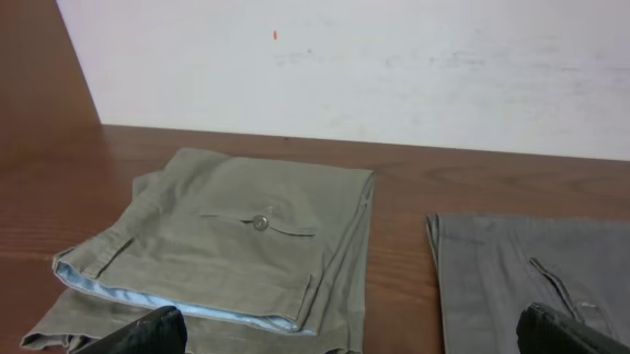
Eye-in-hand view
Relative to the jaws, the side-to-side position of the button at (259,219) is 9.9cm to the left.
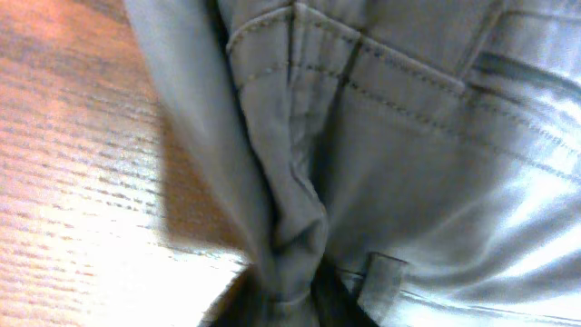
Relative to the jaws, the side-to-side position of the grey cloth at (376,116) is 2.4cm to the right.
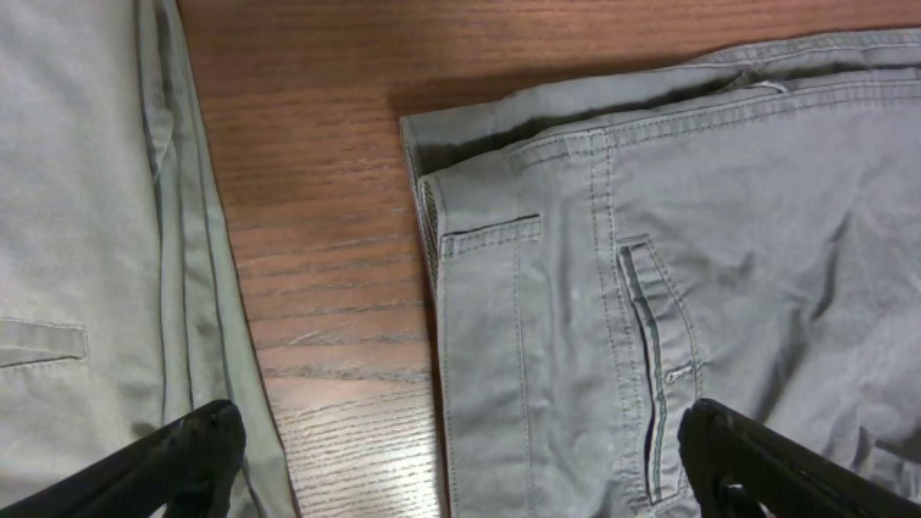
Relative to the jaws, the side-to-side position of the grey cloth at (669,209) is 9.9cm to the right.
